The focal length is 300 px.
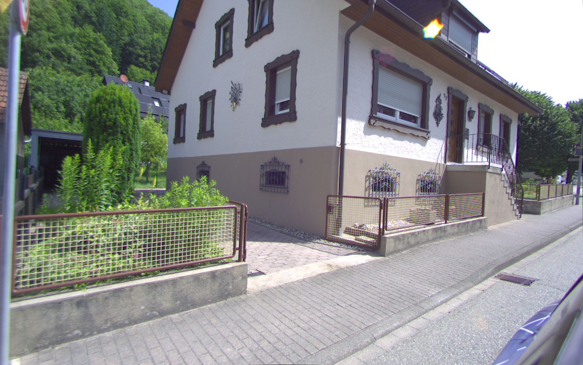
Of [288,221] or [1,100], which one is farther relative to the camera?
[1,100]

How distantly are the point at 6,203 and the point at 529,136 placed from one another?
113 ft

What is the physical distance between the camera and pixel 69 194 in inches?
163

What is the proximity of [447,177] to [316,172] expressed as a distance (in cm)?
506

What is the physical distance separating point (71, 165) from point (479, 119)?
1211 centimetres

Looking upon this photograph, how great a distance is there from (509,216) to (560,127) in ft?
78.5

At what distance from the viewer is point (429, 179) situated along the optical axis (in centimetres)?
851

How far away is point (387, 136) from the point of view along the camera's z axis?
24.2ft

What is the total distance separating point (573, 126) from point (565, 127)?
1.30 metres

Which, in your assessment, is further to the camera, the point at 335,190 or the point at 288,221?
the point at 288,221

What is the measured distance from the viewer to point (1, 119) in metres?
8.21

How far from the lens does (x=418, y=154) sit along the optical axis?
8284 mm

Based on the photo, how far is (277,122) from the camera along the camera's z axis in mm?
7731

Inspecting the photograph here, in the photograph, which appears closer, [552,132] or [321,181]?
[321,181]

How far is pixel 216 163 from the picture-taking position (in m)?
10.6

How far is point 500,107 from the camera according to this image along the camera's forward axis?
1209cm

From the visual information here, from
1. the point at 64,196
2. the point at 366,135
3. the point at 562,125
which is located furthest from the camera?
the point at 562,125

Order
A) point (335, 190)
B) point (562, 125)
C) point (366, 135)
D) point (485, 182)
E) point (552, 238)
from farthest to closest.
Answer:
point (562, 125), point (485, 182), point (552, 238), point (366, 135), point (335, 190)

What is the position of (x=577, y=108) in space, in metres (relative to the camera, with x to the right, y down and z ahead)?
(28.91, -6.74, 30.11)

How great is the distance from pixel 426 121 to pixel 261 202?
5103 mm

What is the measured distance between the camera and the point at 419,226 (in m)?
6.28

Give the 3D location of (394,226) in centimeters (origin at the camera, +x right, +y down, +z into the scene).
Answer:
(231, 99, 651)

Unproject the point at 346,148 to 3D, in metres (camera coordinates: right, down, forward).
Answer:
(1.27, -0.62, 6.43)
